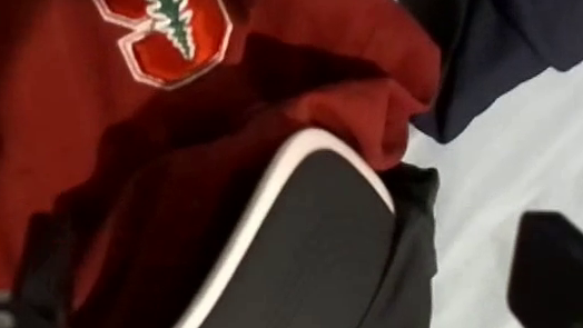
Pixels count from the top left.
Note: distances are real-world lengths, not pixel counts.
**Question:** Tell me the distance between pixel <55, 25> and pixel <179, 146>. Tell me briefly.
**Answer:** Straight-line distance, pixel <55, 25> to pixel <179, 146>: 2.0 inches.

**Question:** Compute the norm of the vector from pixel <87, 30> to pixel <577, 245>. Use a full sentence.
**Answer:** The direct distance between pixel <87, 30> and pixel <577, 245> works out to 5.4 inches.

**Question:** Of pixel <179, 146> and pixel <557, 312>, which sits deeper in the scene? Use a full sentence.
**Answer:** Seen from the camera, of pixel <179, 146> and pixel <557, 312> the further one is pixel <179, 146>.

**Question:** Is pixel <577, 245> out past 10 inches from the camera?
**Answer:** no

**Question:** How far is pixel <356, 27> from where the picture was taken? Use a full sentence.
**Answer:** The distance between the lens and pixel <356, 27> is 10.7 inches.

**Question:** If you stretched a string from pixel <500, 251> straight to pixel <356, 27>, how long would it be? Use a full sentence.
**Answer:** The Euclidean distance from pixel <500, 251> to pixel <356, 27> measures 9.9 inches.

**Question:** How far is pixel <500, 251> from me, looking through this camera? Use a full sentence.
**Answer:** The depth of pixel <500, 251> is 19.1 inches.

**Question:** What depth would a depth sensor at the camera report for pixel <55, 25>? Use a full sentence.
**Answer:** The z-distance from the camera to pixel <55, 25> is 8.6 inches.

